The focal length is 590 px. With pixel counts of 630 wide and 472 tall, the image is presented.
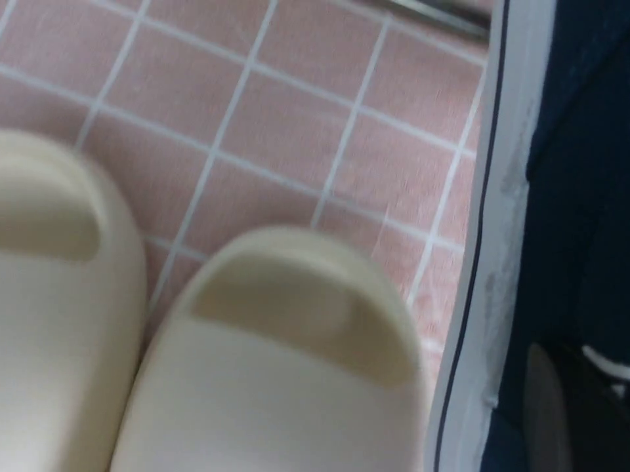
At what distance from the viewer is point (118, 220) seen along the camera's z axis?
0.22 m

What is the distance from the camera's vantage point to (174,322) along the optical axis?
203 millimetres

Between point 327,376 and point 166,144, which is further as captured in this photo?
point 166,144

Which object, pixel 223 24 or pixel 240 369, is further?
pixel 223 24

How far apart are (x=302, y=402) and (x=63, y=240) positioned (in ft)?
0.35

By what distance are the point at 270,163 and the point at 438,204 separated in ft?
0.24

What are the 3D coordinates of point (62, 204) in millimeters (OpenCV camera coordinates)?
(-92, -12, 223)

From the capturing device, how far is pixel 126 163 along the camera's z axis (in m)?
0.25

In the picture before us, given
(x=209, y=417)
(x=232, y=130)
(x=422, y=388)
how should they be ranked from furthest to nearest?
(x=232, y=130) > (x=422, y=388) > (x=209, y=417)

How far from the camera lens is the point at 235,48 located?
0.845 feet

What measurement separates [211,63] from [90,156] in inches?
2.47

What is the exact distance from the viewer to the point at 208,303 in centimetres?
20.9

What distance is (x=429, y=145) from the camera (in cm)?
25.5

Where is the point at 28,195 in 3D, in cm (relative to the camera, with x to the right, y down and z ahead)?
(-10.4, -1.5, 22.4)

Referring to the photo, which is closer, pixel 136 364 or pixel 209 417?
pixel 209 417

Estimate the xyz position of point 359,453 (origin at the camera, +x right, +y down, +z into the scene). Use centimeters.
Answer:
(1.4, 6.8, 18.5)

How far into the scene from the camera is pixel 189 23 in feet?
0.85

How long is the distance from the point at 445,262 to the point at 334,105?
0.269 feet

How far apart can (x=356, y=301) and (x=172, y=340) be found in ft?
0.23

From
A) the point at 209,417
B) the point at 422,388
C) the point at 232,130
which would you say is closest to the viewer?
the point at 209,417

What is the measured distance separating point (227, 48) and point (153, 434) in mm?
160

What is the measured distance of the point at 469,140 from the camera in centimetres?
25.7

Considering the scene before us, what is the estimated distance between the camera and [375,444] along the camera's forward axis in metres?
0.19
